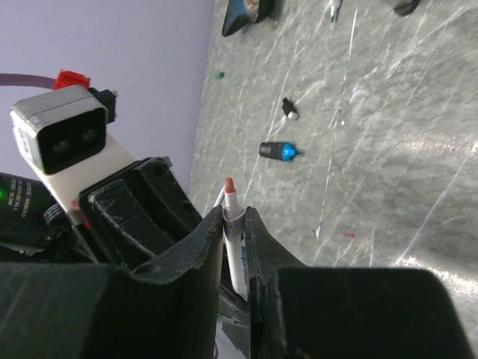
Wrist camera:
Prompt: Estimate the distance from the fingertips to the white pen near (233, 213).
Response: 0.7 centimeters

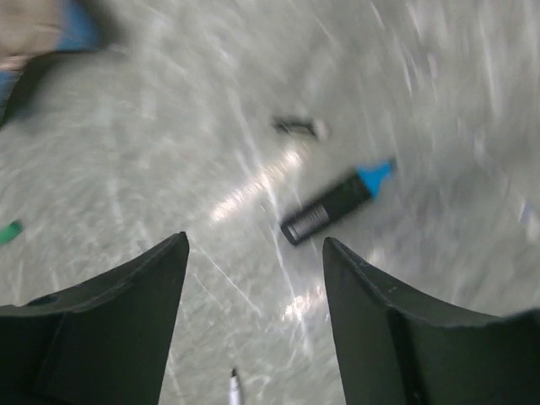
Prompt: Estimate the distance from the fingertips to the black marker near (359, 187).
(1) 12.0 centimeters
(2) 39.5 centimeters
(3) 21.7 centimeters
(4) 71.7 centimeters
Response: (1)

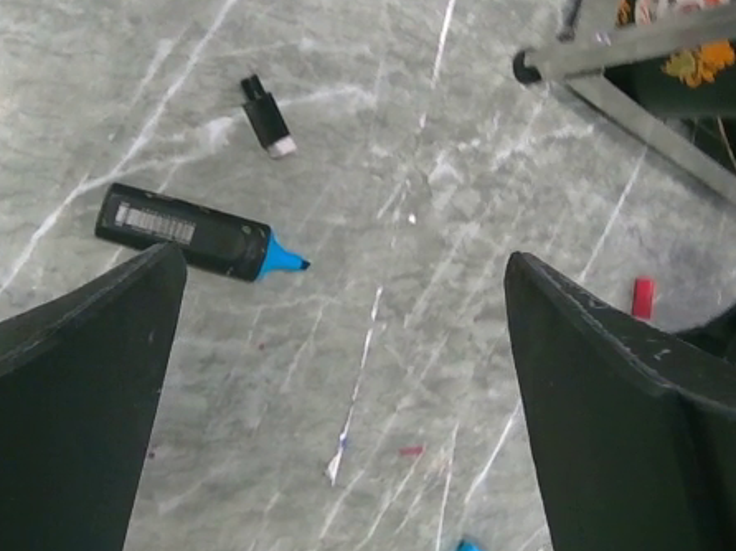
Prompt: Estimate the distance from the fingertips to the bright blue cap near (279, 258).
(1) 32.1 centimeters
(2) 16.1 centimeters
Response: (2)

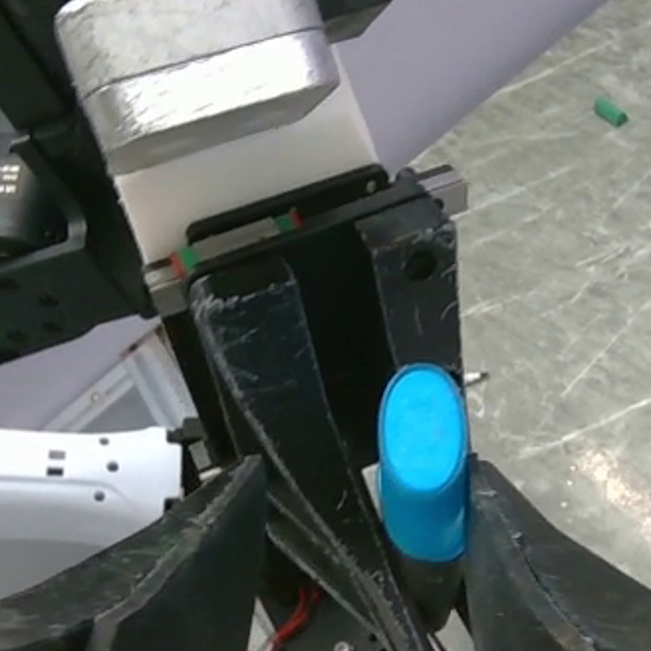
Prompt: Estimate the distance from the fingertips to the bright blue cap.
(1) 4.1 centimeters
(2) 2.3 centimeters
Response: (2)

